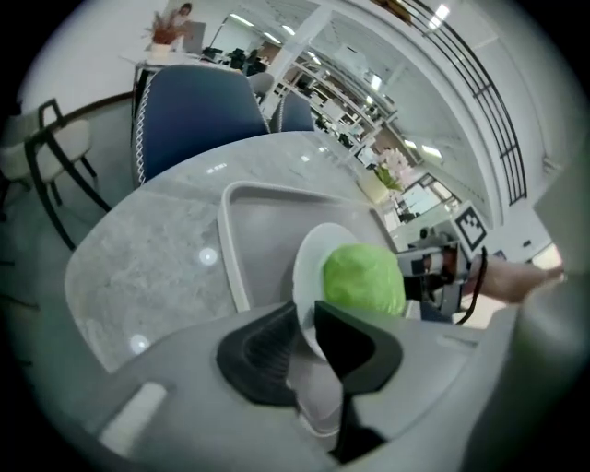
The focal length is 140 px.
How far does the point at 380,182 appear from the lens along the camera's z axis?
0.45 m

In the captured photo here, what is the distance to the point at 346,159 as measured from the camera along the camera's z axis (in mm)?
635

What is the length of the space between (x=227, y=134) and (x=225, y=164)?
16.8 cm

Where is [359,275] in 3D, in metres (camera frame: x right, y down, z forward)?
(0.049, 0.034, 0.109)

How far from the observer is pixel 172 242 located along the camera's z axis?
0.10 metres

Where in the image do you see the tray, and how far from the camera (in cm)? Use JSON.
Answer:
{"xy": [263, 226], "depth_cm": 14.8}

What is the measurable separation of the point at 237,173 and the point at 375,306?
228 mm

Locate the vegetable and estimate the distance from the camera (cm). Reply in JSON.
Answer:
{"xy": [361, 279], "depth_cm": 10.7}

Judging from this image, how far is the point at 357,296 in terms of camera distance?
10.5cm

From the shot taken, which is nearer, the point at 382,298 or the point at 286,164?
the point at 382,298

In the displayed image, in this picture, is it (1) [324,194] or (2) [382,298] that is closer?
(2) [382,298]

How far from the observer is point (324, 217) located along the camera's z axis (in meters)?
0.23

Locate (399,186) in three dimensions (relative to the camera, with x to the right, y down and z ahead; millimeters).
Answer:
(376, -181, 446)

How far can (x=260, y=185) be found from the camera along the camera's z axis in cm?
14.8

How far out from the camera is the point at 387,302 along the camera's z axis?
0.10 metres

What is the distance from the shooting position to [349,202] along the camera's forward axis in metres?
0.29

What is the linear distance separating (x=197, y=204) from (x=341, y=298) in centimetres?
17.1

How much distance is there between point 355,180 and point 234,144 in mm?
467

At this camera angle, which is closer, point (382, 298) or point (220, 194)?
point (382, 298)
